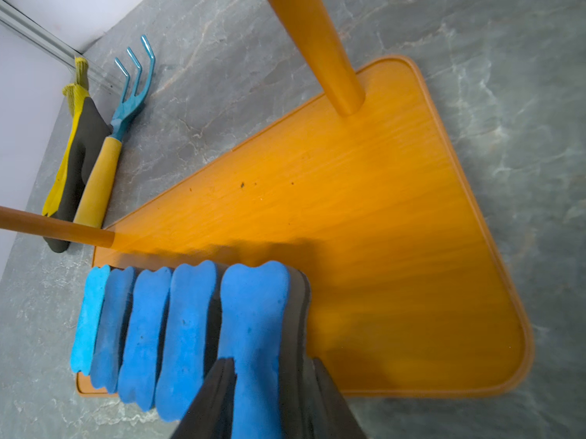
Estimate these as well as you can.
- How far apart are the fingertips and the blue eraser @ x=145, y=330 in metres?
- 0.085 m in a straight line.
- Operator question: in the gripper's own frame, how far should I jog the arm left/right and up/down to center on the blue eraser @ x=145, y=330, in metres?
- It's 0.068 m to the left and 0.026 m down.
